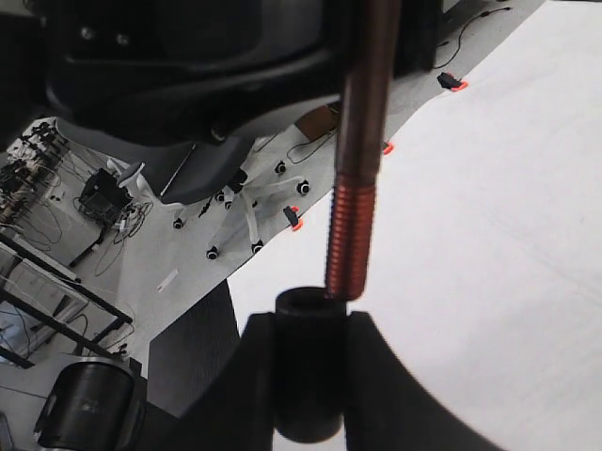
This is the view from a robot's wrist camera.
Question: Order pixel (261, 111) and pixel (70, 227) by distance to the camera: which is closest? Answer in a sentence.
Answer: Pixel (261, 111) is the nearer one.

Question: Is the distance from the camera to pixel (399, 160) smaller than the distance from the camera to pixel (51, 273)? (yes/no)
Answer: yes

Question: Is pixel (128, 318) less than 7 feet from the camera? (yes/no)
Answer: no

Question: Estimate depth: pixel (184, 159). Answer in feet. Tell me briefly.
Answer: Depth: 8 feet.

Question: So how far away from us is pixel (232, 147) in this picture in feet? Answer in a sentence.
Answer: Pixel (232, 147) sits about 7 feet away.

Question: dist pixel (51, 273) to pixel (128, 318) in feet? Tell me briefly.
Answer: 2 feet

